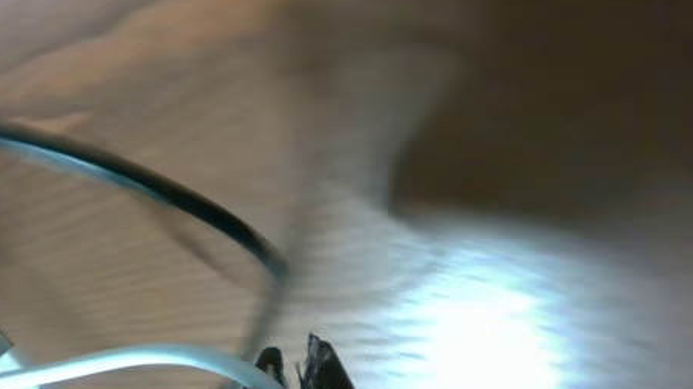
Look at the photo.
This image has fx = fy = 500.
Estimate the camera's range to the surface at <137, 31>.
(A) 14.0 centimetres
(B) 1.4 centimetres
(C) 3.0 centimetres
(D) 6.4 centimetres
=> (A) 14.0 centimetres
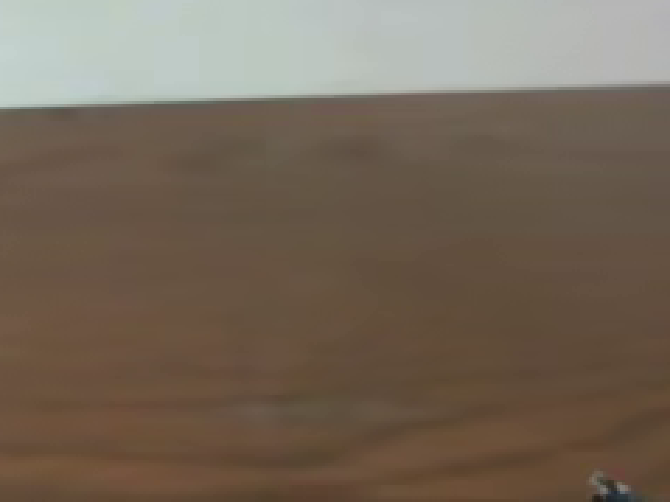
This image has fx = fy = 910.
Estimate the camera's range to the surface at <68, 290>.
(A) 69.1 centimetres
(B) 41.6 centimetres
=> (B) 41.6 centimetres
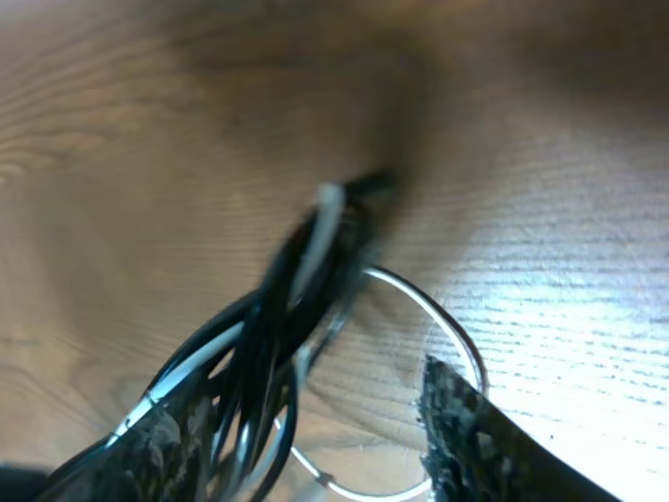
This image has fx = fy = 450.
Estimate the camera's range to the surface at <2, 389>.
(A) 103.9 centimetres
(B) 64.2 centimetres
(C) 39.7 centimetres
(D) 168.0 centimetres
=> (B) 64.2 centimetres
